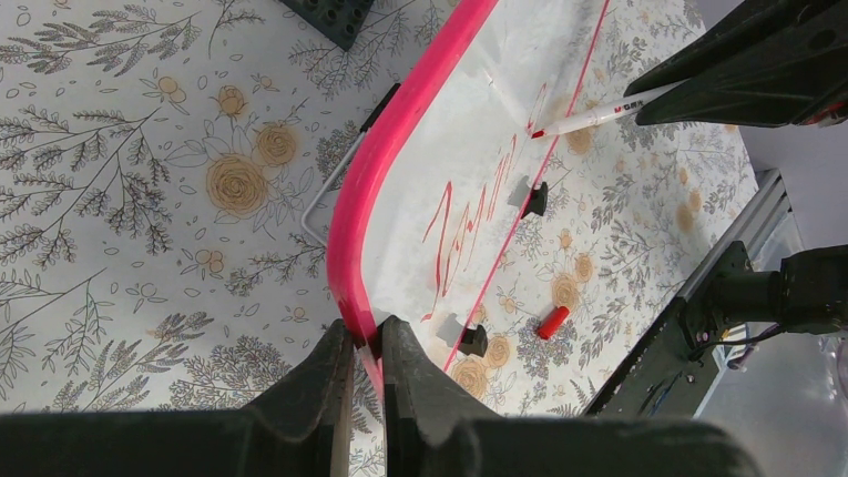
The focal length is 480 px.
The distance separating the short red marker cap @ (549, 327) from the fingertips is 34cm.
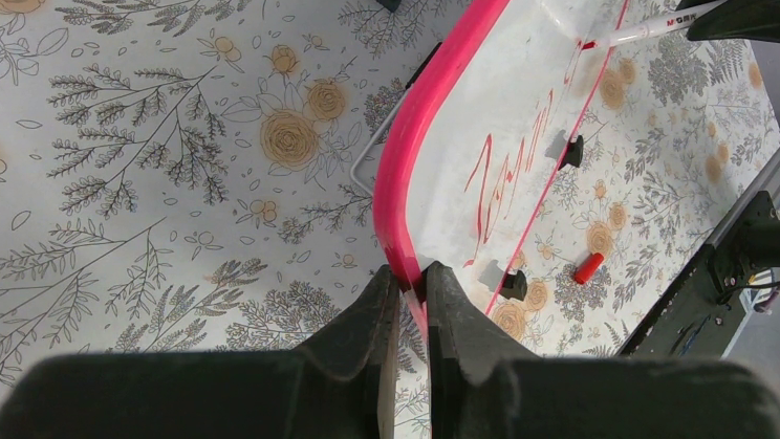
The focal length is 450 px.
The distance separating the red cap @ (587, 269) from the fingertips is 34cm.
